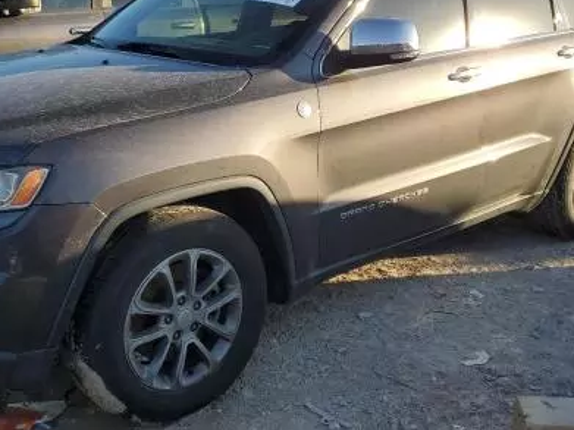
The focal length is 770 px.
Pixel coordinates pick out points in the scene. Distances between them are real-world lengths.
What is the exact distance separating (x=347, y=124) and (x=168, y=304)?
1.06 metres

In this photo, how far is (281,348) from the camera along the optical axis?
354cm

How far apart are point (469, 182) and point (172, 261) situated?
1.79m

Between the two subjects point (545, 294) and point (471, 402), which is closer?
point (471, 402)

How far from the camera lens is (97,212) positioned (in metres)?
2.47

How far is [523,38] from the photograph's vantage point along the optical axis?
4.19 meters

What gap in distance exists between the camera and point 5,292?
94.1 inches

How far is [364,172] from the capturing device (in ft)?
10.9

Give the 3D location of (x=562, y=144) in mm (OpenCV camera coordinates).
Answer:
(1614, -416, 4565)

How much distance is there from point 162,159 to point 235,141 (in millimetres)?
321

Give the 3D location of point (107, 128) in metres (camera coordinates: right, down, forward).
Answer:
(-0.60, -0.29, 2.54)

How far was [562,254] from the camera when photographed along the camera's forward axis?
15.7 feet

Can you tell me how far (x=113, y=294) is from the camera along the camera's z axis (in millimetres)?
2590

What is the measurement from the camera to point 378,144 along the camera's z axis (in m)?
3.36

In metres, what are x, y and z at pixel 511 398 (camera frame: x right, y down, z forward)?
(0.90, 0.74, 3.19)

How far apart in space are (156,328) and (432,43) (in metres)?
1.93

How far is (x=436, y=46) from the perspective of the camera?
3709 millimetres

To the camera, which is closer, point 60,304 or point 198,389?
point 60,304

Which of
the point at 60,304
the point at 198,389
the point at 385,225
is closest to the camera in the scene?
the point at 60,304

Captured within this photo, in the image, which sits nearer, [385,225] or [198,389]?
[198,389]

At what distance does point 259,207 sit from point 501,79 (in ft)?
5.46

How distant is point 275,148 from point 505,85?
1622 mm

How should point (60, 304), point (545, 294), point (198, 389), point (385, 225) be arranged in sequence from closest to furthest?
point (60, 304)
point (198, 389)
point (385, 225)
point (545, 294)
